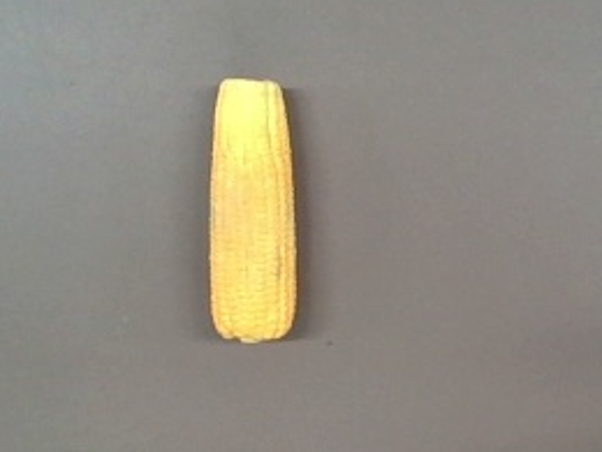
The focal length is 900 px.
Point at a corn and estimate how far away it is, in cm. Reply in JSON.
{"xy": [255, 212], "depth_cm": 51.9}
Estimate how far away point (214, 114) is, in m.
0.547
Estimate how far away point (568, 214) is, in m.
0.568
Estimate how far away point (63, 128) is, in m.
0.546
